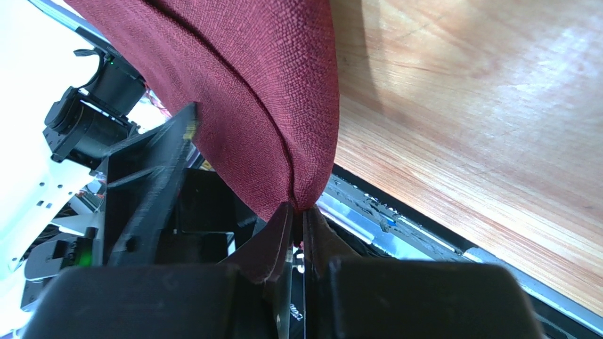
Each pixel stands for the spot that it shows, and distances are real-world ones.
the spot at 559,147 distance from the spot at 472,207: 79 millimetres.
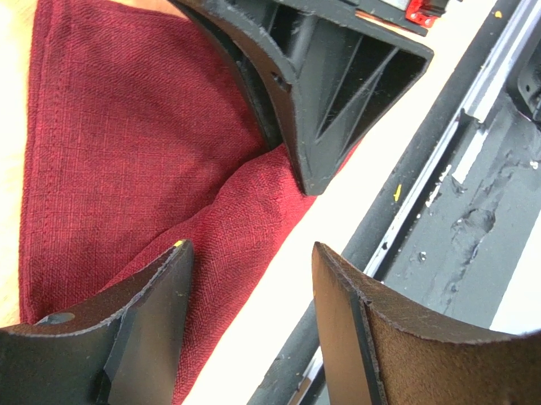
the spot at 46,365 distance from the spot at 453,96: 318 millimetres.
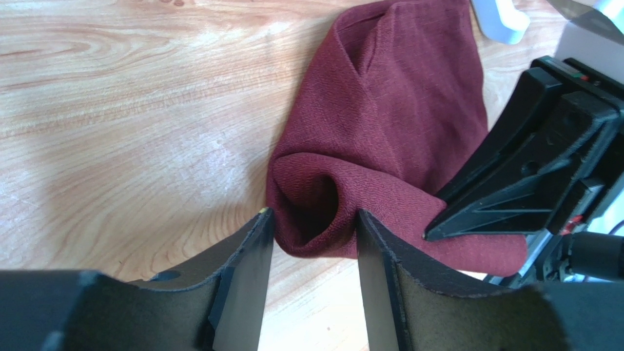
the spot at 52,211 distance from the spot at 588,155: 244 millimetres.
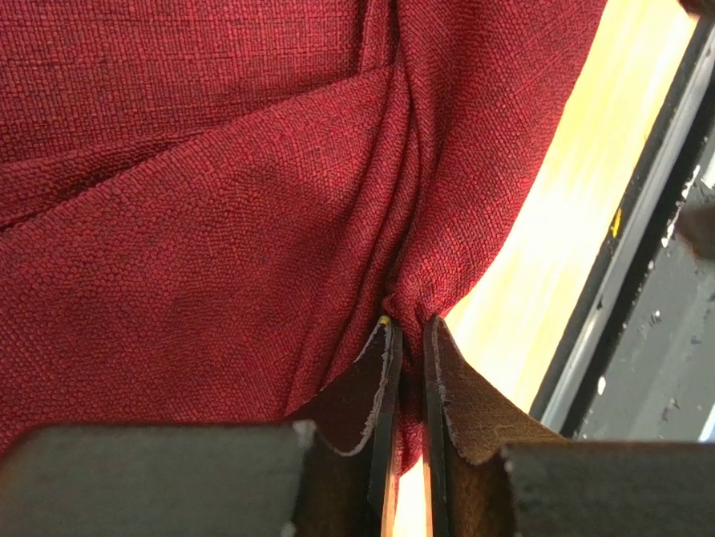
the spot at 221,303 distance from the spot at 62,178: 42 millimetres.
